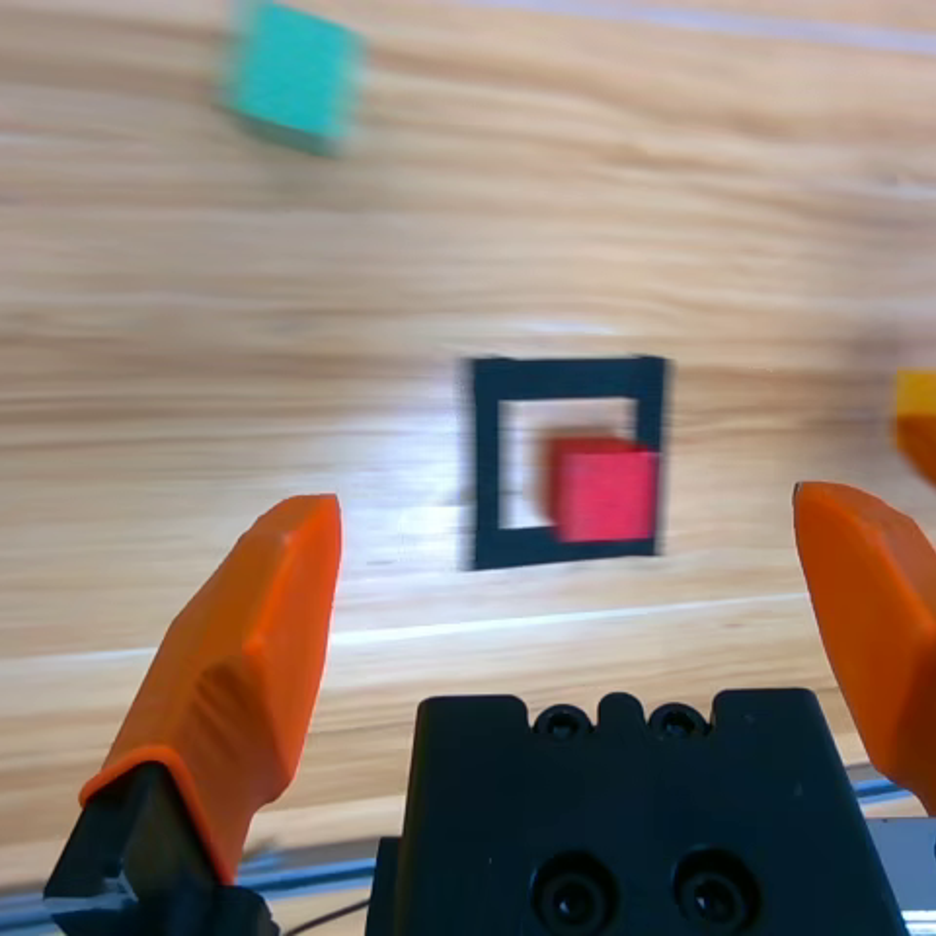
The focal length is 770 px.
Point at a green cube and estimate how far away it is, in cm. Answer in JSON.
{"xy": [291, 82], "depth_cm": 27.9}
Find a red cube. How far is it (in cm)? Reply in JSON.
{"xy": [603, 478], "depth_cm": 33.9}
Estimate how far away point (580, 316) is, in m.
0.363
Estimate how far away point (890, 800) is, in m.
0.446
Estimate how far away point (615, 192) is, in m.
0.354
